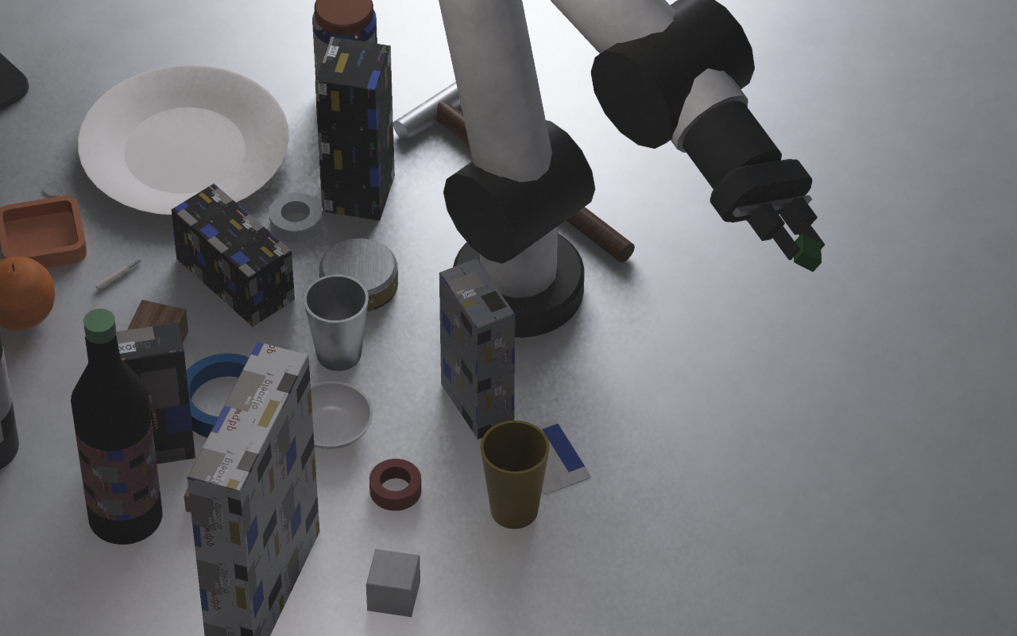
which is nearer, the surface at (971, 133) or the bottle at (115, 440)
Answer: The bottle at (115, 440).
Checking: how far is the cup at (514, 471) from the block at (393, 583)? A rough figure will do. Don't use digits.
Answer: Sixteen centimetres.
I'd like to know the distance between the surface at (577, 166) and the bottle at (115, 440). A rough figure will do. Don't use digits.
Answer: Fifty-eight centimetres.
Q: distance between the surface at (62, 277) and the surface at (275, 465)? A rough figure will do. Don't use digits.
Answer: Fifty-six centimetres.
